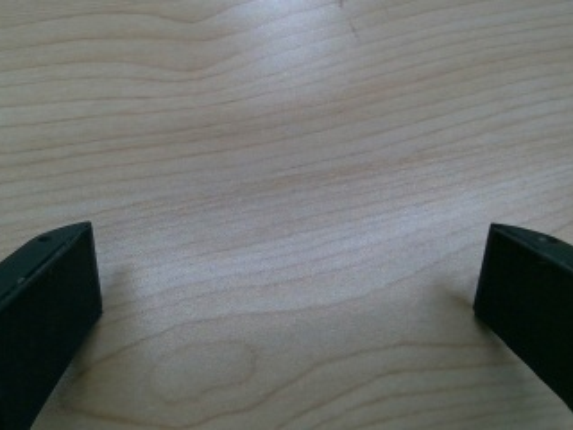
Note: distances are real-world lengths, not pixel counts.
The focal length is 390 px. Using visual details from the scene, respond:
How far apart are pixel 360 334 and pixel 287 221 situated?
1.37 inches

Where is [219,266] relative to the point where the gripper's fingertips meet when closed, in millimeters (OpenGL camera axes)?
(-17, -6, 13)

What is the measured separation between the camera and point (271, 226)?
4.23 inches

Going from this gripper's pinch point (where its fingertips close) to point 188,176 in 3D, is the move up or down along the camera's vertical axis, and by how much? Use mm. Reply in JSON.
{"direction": "up", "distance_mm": 19}

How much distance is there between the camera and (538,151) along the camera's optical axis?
12.5cm

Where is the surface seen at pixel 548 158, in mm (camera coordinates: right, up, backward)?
(79, 17, -124)

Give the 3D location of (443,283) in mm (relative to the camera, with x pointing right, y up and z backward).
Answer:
(40, -18, -104)

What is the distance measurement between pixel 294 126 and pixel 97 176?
62 millimetres

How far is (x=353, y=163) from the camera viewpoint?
0.388 feet

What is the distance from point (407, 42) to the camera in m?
0.143

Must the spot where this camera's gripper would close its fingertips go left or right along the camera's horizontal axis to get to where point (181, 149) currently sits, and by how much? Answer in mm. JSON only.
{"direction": "left", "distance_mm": 32}

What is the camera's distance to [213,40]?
0.452 ft

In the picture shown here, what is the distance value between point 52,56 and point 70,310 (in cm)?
10.3

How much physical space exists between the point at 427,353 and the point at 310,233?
0.041 m

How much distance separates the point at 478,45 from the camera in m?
0.145

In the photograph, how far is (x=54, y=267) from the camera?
66 mm

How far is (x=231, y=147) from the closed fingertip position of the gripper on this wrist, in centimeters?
3.3

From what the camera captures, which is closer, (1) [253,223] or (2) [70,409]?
(2) [70,409]

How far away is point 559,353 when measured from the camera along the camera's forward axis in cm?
7.1

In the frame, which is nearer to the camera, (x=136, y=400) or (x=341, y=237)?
(x=136, y=400)

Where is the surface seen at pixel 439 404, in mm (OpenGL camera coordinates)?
(35, -43, -91)

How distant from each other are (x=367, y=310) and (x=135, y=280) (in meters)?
0.060

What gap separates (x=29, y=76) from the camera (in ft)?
0.410

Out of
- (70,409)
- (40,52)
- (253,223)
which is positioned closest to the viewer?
(70,409)

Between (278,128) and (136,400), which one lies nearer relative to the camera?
(136,400)

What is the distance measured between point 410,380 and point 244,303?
4.3 centimetres

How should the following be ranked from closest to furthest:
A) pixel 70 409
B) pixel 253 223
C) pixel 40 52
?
pixel 70 409 → pixel 253 223 → pixel 40 52
